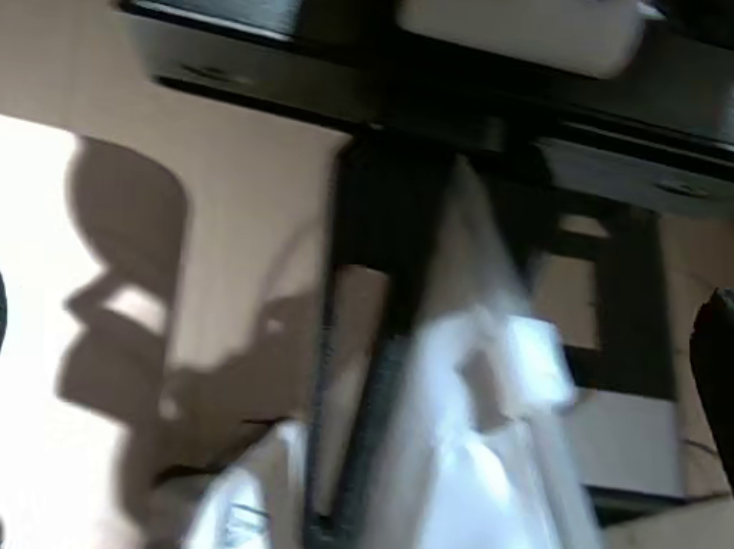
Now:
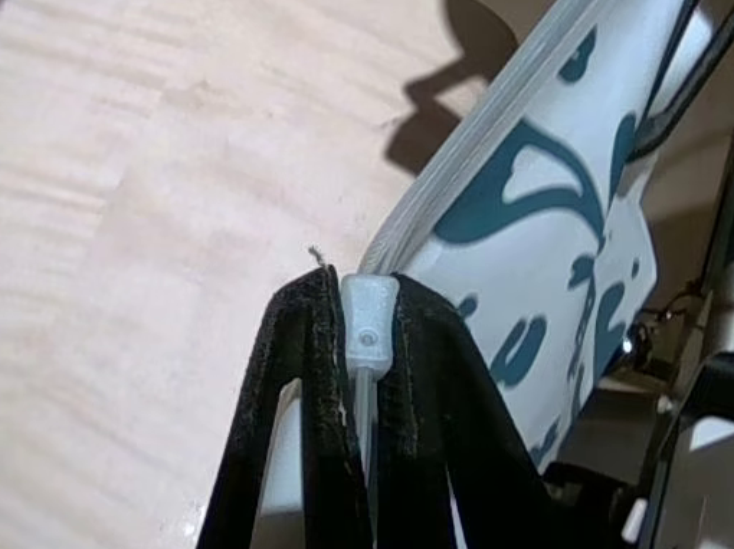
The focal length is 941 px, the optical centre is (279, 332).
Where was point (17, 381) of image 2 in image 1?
out of view
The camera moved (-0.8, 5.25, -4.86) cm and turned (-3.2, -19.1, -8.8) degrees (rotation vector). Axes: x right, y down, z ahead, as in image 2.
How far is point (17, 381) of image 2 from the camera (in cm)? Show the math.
Match in image 1: out of view, so can't triangulate
Depth ≈ 33.7 cm
